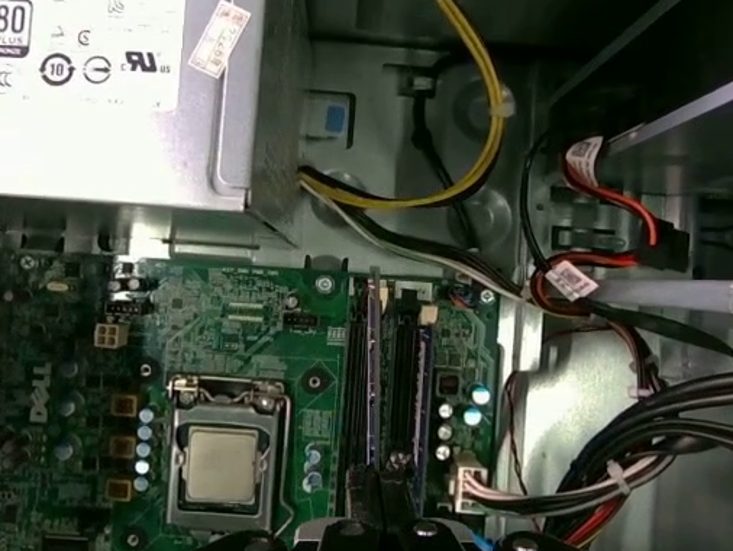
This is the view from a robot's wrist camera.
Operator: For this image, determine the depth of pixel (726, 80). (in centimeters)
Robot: Approximately 14.4 cm.
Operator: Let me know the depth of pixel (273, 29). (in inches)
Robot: Roughly 5.1 in from the viewpoint.
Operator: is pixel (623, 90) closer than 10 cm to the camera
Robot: no
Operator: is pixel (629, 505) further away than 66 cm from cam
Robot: no
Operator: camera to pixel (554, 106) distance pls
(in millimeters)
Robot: It's 260 mm away.
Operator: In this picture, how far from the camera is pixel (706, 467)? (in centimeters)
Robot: Approximately 28.6 cm.
